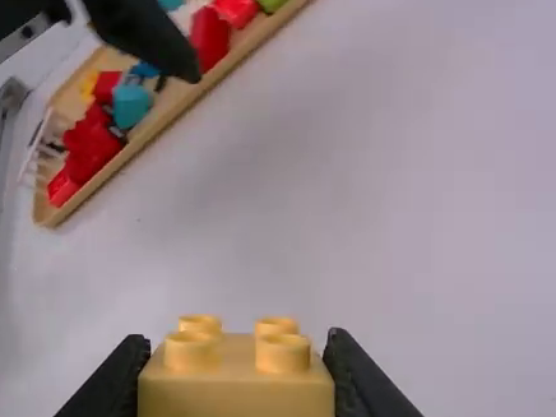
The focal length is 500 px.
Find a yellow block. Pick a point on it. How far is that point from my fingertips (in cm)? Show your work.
Where the fingertips would meet: at (234, 360), depth ≈ 9.5 cm
Yellow block: at (234, 406), depth ≈ 7.8 cm
Ahead = object depth - fingertip depth = 7.8 - 9.5 = -1.7 cm
Right of the fingertips ≈ 0.0 cm
Down from the fingertips ≈ 0.1 cm
Straight-line distance = √(ahead² + right² + down²) = √((-1.7)² + 0.0² + 0.1²) = 1.7 cm
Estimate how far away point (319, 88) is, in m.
0.350
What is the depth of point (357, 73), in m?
0.334
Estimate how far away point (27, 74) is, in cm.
79.6
